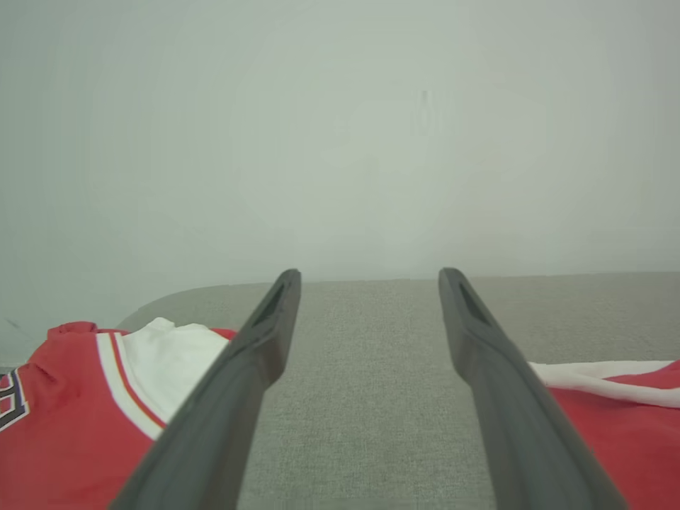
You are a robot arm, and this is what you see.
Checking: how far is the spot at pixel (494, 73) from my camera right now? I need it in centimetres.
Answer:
about 52.3 cm
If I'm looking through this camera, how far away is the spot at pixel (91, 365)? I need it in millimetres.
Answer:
about 286 mm
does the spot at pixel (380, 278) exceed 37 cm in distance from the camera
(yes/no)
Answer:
yes
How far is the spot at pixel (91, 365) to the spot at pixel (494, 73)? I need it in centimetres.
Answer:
about 63.6 cm
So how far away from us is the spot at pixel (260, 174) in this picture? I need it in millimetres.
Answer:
about 611 mm
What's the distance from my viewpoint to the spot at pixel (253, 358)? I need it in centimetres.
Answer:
about 7.9 cm
